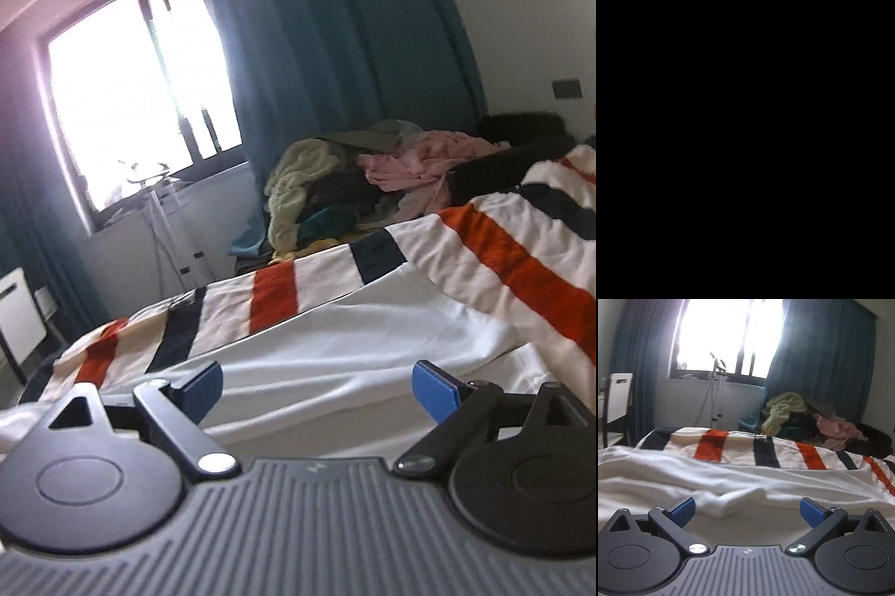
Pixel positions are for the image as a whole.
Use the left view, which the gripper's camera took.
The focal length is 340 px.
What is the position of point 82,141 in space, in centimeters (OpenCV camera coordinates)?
(-134.2, -93.4, 162.9)

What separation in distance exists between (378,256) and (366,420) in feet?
1.183

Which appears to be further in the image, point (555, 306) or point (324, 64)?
point (324, 64)

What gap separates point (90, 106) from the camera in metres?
1.552

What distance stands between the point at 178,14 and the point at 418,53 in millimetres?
1401

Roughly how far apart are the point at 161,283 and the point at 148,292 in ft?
0.368

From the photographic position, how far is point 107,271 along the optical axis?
1810 mm

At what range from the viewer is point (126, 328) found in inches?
26.91

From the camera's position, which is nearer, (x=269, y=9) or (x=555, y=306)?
(x=555, y=306)

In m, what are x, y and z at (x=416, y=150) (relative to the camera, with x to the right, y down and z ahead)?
(0.483, -0.609, 1.262)

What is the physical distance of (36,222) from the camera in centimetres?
154.0

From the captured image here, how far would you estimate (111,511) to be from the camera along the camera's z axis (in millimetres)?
42

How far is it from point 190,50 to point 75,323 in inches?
67.90

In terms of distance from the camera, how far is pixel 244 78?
4.602ft

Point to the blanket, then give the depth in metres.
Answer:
(565, 285), 0.367 metres

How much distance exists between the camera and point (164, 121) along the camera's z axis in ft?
5.476

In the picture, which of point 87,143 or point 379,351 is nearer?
point 379,351

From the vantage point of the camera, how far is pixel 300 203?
1.329m

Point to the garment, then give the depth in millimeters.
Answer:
(359,330), 470 millimeters
